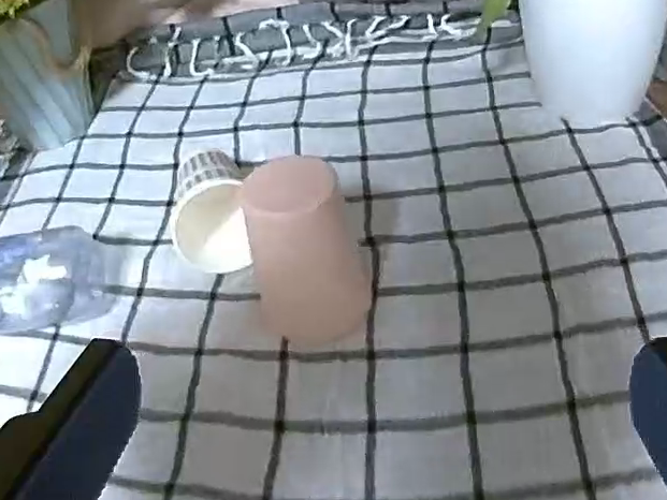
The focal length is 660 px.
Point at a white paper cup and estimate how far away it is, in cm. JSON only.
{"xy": [209, 231], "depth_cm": 46.0}
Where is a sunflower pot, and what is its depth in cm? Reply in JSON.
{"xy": [37, 57], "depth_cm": 57.4}
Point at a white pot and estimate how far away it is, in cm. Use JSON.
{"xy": [591, 23], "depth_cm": 50.2}
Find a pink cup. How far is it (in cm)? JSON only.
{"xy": [310, 275], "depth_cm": 38.2}
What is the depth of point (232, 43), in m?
0.72
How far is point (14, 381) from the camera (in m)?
0.40
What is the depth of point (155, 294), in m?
0.46
